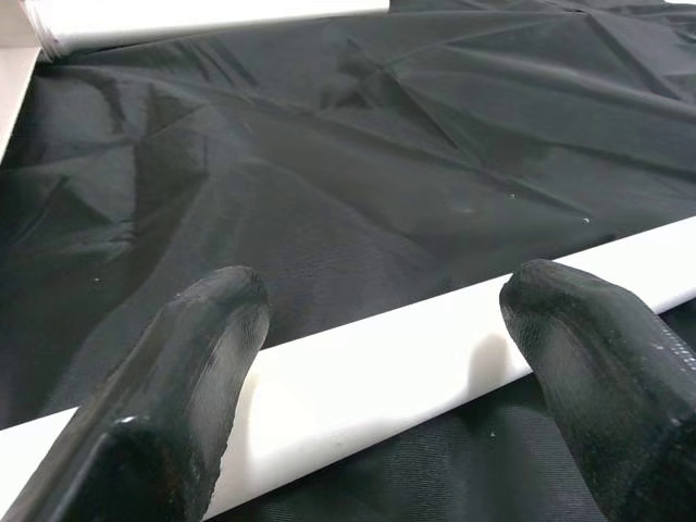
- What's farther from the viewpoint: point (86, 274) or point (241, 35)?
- Point (241, 35)
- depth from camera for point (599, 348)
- 0.069 metres
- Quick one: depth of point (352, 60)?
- 0.364 metres
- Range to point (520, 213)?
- 0.215 metres
